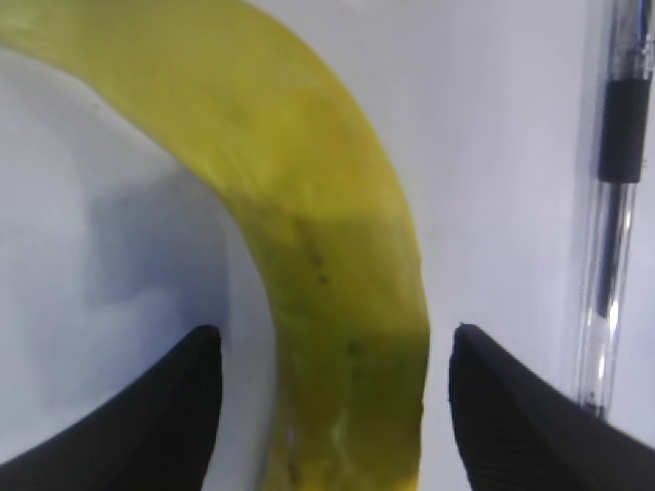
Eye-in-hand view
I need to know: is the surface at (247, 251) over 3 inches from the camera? yes
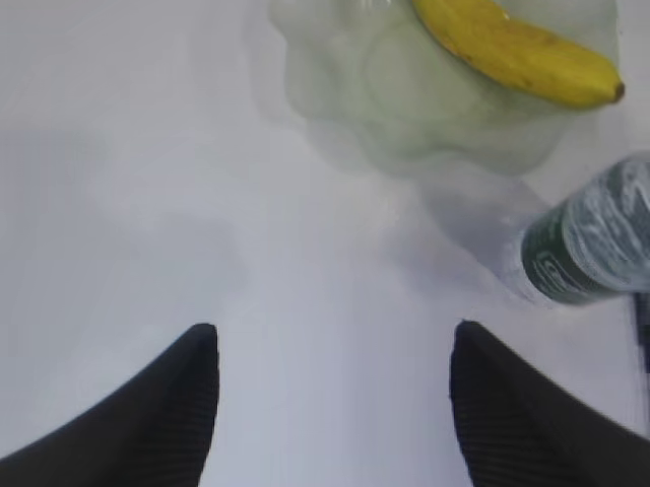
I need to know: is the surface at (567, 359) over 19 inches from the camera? no
